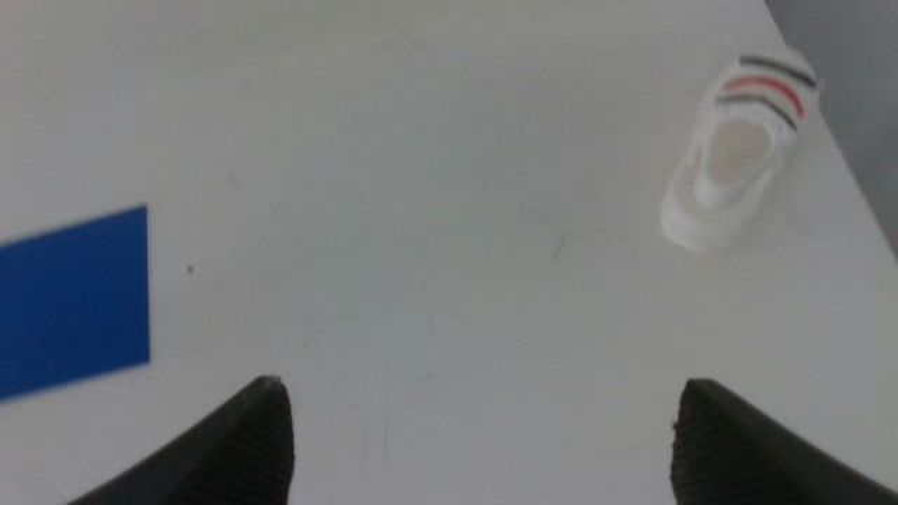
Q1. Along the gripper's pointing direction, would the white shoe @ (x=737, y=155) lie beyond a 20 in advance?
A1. Nope

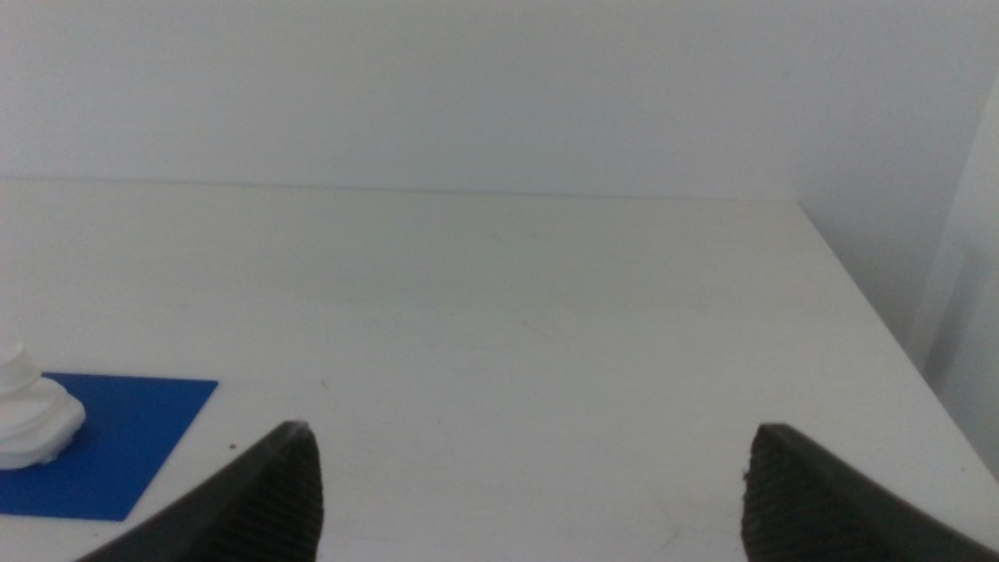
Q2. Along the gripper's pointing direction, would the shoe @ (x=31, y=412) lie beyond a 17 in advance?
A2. Nope

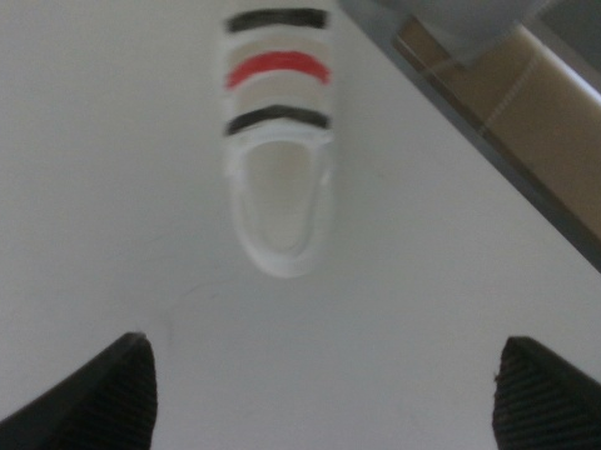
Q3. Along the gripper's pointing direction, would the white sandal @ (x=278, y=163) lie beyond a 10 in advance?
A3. Nope

